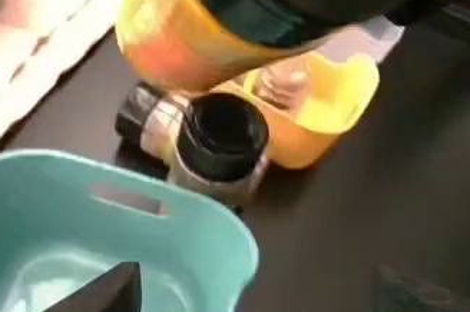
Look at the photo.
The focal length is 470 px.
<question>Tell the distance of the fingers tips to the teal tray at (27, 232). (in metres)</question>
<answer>0.188 m</answer>
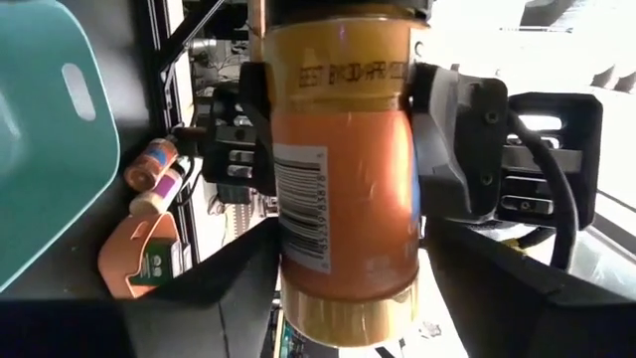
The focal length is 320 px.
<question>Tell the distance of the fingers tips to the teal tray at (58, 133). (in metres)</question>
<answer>0.305 m</answer>
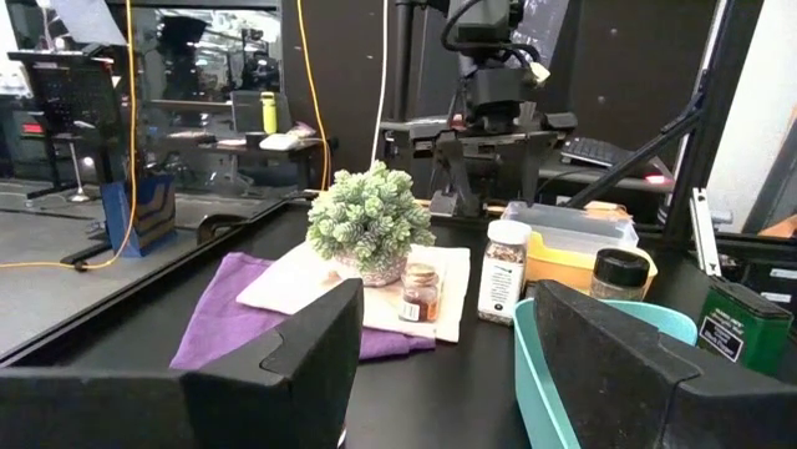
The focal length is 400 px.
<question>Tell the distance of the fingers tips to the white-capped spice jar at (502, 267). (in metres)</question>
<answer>0.330 m</answer>
